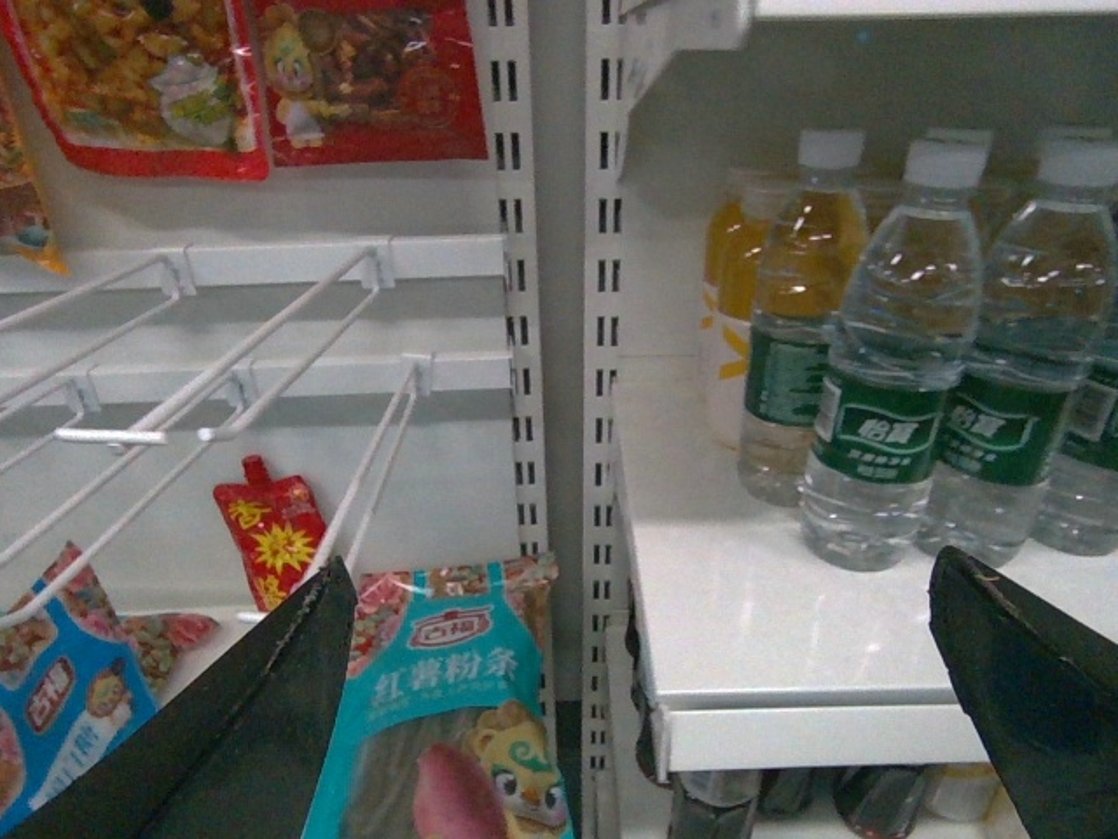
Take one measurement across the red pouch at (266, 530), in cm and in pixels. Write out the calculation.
Actual size: about 8.4 cm
Opposite edges: (237, 542), (316, 510)
Size in pixels = sqrt((316 - 237)^2 + (542 - 510)^2) = 85 px
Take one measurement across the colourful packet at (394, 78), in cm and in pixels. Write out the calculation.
Actual size: about 13.9 cm
Opposite edges: (268, 83), (476, 75)
Size in pixels = sqrt((476 - 268)^2 + (83 - 75)^2) = 208 px
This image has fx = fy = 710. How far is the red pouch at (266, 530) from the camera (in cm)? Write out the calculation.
Distance = focal length * actual size / size in pixels = 710 * 8.4 / 85 = 70.2 cm
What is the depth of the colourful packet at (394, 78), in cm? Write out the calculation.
Distance = focal length * actual size / size in pixels = 710 * 13.9 / 208 = 47.4 cm
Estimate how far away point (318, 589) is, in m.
0.089
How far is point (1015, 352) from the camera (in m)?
0.339
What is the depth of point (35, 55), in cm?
44.2
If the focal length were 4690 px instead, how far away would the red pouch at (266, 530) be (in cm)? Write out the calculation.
Distance = focal length * actual size / size in pixels = 4690 * 8.4 / 85 = 463.5 cm
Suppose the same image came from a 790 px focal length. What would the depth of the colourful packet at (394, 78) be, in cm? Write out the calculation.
Distance = focal length * actual size / size in pixels = 790 * 13.9 / 208 = 52.8 cm
